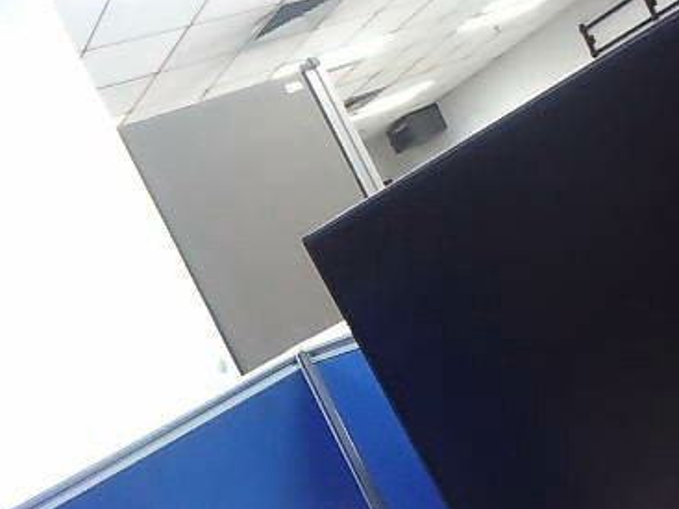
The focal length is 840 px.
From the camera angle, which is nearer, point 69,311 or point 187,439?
point 187,439

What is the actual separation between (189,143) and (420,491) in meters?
1.294

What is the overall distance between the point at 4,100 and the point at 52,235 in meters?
0.295

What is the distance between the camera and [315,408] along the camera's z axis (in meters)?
0.972

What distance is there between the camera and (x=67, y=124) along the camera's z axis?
6.023ft

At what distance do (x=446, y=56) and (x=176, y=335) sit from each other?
426.3 centimetres

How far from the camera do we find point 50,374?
1.696 metres

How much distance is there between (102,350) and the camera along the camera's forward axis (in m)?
1.752

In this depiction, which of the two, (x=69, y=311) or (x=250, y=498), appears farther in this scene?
(x=69, y=311)

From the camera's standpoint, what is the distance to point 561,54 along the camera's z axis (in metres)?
5.961

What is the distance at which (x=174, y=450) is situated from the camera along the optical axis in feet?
2.904

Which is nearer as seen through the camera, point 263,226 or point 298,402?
point 298,402

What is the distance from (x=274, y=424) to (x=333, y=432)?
0.232ft

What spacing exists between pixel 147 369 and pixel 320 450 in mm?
912

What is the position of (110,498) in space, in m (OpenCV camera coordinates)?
(-0.225, 0.240, 0.840)

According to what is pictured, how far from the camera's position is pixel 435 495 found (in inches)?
34.44

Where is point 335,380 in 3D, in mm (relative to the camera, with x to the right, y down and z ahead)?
(-4, 142, 947)

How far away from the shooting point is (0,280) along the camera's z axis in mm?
1697

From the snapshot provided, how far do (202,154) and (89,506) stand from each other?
1.266 m

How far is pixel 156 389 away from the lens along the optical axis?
5.861ft

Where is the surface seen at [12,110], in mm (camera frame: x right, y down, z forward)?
(-668, -294, 1787)
